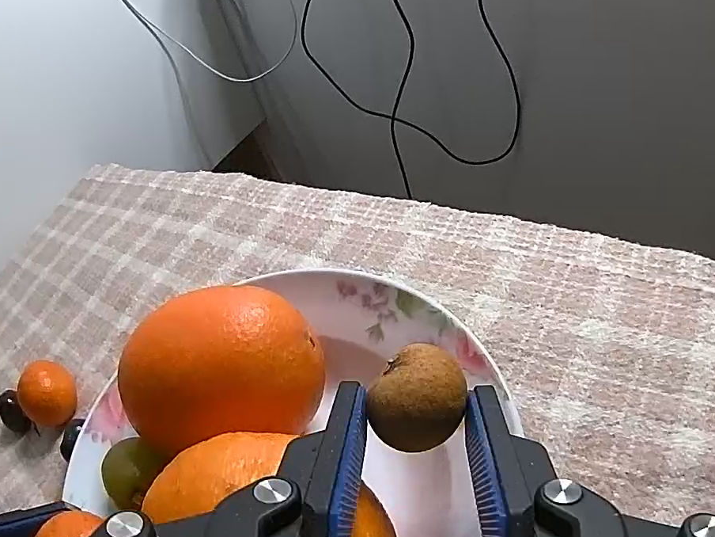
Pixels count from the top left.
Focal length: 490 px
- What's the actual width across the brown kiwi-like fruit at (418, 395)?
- 22 millimetres.
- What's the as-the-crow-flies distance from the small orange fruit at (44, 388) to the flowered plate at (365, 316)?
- 182 millimetres.
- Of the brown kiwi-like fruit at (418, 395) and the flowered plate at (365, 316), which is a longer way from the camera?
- The flowered plate.
